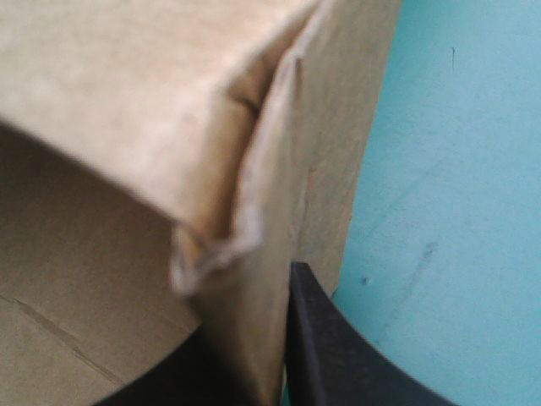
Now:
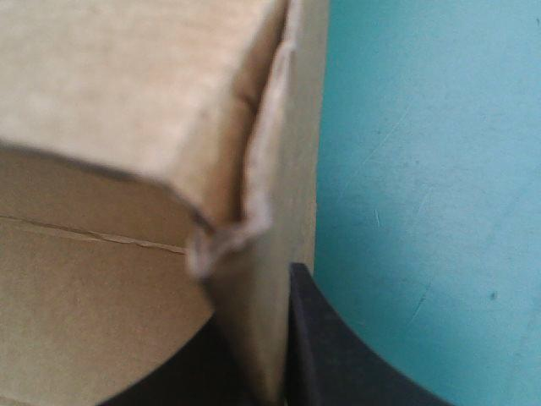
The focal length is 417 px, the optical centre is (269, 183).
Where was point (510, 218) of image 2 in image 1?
[405, 199]
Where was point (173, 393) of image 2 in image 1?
on the gripper
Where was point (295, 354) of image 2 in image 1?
on the gripper
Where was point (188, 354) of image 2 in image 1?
on the gripper
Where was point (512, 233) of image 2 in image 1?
[404, 212]
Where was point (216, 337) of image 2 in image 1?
on the gripper
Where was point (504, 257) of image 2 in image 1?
[392, 234]
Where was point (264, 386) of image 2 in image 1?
on the gripper
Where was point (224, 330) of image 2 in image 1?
on the gripper
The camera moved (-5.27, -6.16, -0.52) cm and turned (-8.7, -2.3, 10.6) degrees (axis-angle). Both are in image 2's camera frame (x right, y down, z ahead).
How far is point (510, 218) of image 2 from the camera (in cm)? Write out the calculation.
Same point in image 1: (405, 199)
Lens distortion: small
With the camera's turn undone = (405, 199) rotated by (8.7, 2.3, -10.6) degrees = (420, 108)
Parallax in y = 108 - 218 = -110 px
Pixels from centre = 108 - 183 = -75 px
Depth = (focal length · move down - pixels from centre · move ahead) / parallax = (417 · (-6.16) - (-75) · (-0.52)) / (-110) = (-2568.72 - 39) / (-110) = -2607.72 / (-110) = 23.7 cm
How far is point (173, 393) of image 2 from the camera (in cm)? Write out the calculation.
Same point in image 1: it moves with the camera, so can't triangulate
Depth by eye ≈ 6.1 cm
